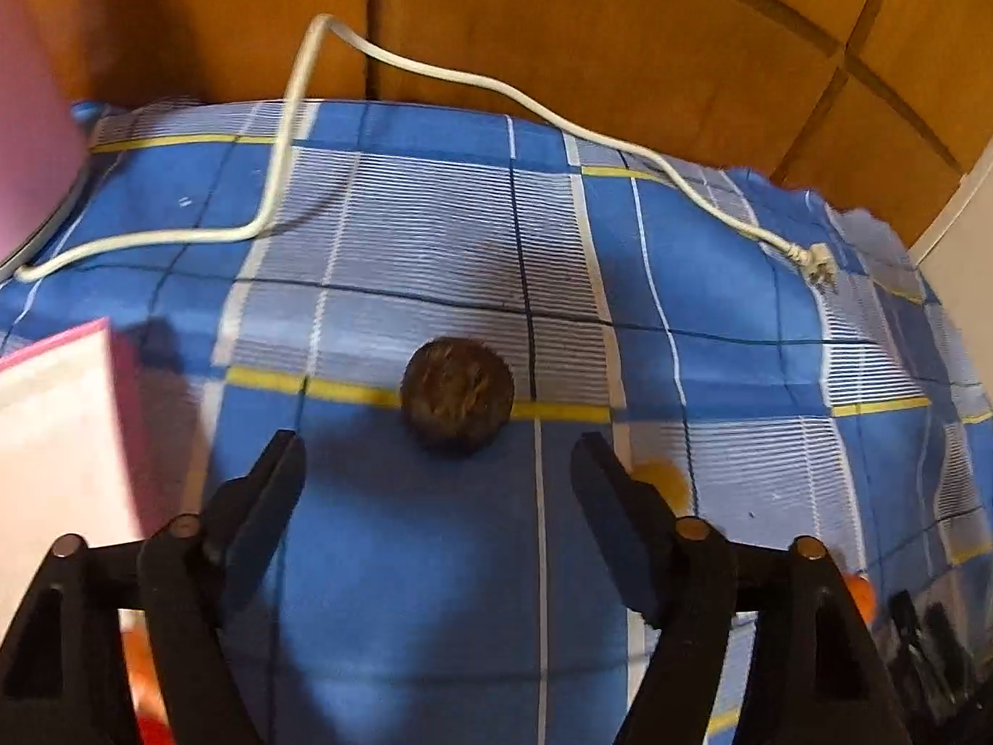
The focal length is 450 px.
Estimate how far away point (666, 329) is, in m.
0.21
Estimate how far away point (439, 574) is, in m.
0.14
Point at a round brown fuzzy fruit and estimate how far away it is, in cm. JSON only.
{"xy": [457, 393], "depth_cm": 15.7}
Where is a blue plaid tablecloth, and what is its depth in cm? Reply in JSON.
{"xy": [412, 595], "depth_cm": 13.4}
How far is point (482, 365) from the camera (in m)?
0.16
